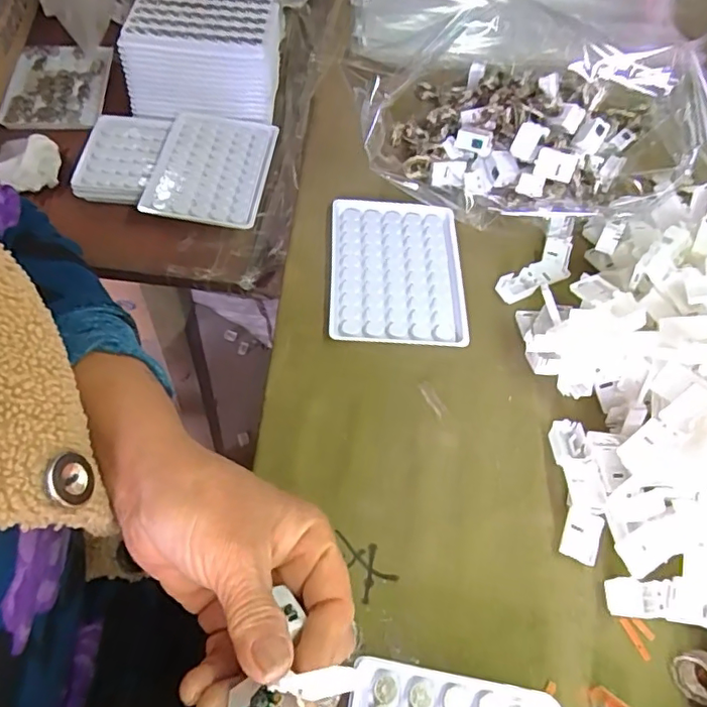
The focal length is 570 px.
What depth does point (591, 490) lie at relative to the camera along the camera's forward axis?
33.0 cm

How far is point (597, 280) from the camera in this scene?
375mm

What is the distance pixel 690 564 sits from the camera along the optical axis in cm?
31.0

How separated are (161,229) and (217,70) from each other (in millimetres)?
150

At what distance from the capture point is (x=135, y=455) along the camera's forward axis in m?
0.259

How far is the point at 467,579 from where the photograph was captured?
31.3 cm

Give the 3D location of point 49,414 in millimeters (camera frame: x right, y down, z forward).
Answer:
(-131, 26, 240)

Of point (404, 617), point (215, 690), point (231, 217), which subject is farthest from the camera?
point (231, 217)

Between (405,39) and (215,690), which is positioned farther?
(405,39)

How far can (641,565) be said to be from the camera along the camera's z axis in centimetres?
31.4

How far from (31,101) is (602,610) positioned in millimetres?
623

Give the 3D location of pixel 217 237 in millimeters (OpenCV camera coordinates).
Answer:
(-113, -96, 469)

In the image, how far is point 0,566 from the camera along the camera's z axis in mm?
234

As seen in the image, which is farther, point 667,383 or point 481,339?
point 481,339

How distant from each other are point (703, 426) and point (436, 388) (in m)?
0.147

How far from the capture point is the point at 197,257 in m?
0.461

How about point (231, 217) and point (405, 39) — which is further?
point (405, 39)

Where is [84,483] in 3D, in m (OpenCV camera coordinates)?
(-0.116, 0.056, 0.241)

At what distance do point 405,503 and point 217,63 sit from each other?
401 millimetres

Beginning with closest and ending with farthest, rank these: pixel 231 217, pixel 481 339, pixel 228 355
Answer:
pixel 481 339 < pixel 231 217 < pixel 228 355

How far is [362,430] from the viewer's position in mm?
349

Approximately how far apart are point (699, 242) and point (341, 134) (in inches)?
11.20

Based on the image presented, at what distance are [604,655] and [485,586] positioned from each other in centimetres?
6.6
